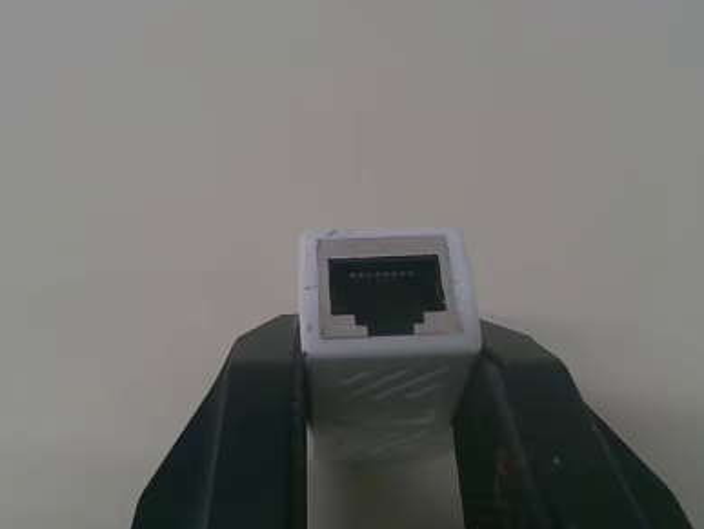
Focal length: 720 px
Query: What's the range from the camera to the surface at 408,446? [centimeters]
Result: 9.7 cm
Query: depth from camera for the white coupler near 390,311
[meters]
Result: 0.083 m
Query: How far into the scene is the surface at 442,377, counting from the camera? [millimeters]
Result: 85 mm
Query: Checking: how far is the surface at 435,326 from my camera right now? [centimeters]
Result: 8.3 cm
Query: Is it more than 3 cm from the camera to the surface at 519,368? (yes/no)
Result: yes
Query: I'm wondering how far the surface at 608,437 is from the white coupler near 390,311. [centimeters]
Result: 2.7 cm
